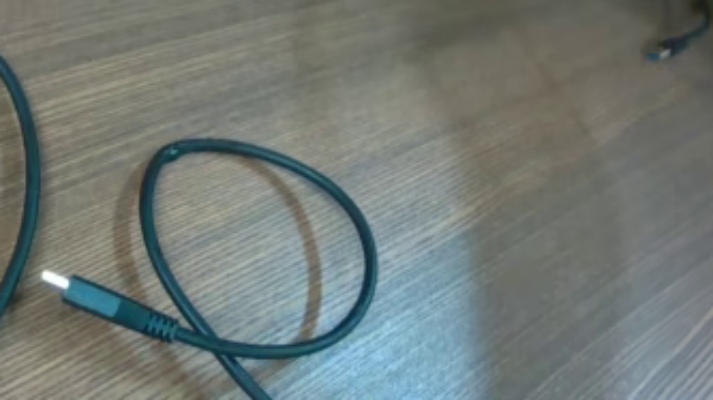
The depth of point (219, 247) is 0.294 metres.
The depth of point (198, 319) is 0.267 metres.
The depth of point (624, 48) is 0.570 metres.
The depth of point (549, 191) is 0.434 metres.
The depth of point (510, 381) is 0.346 metres.
